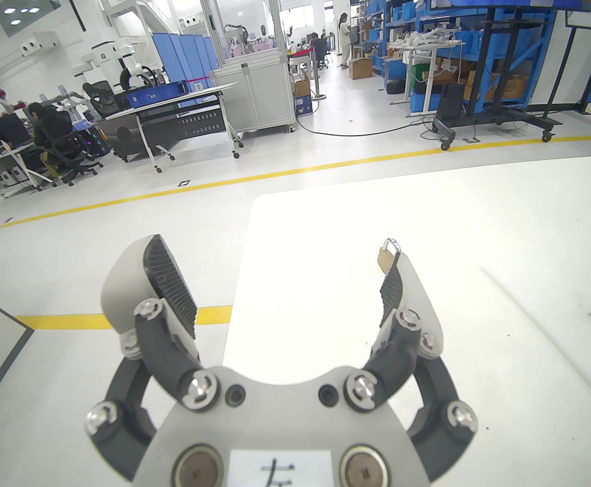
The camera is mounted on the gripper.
Is pixel <340, 332> less than 20 inches away from where the picture was taken? Answer yes or no. yes
Is the lock at <384, 259> less than 8 inches away from where the picture was taken? Answer yes or no. no
Is pixel <226, 90> less than 50 inches away from where the picture was taken? Answer yes or no. no
Is pixel <455, 314> less than 6 inches away from where the picture was taken? Answer yes or no. no
Is pixel <454, 263> less than 6 inches away from where the picture was taken? Answer yes or no. no
Is pixel <421, 301> less than 3 inches away from where the picture was taken? Answer yes or no. no
Give me the range from the camera to pixel <458, 62>. In inches, please. Roughly is fine. Spell it out. eighty-nine inches
Can you tell how far pixel <146, 41> is from the camera, in inches? Roughly is fine. Spell it out. one hundred sixty-five inches
